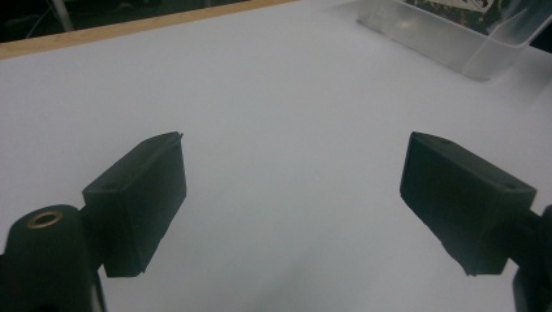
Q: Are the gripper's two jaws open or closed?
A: Open, with nothing between them
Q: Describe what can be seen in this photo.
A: Two dark gripper jaws reach in from the left and right sides over a plain white surface. A clear plastic bin with something patterned inside is partly visible at the top right. A light wooden-looking edge runs along the top left, with a dark background beyond it.
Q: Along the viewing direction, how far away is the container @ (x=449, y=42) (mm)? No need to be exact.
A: 360 mm.
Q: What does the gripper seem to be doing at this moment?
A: It seems to be hovering over the white surface with its jaws empty, not handling anything yet.
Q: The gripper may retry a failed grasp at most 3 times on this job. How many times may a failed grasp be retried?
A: A failed grasp may be retried at most 3 times.
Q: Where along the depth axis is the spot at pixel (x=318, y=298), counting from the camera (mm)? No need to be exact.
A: 157 mm.
